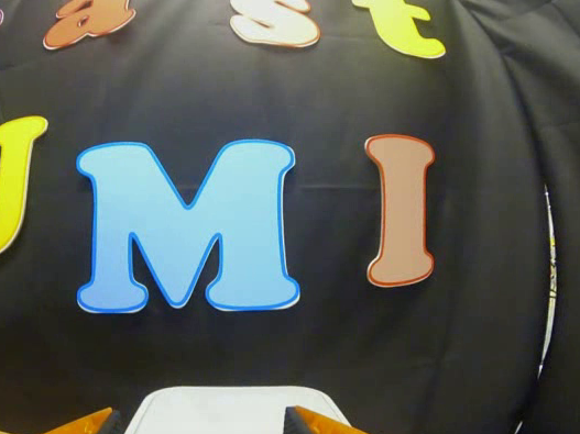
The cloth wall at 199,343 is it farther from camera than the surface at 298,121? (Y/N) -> N
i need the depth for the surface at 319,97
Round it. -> 59 centimeters
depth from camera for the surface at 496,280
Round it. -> 60 centimeters
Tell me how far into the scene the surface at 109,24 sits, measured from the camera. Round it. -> 55 centimeters
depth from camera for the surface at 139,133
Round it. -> 51 centimeters
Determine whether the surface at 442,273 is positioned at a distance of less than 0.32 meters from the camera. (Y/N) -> N
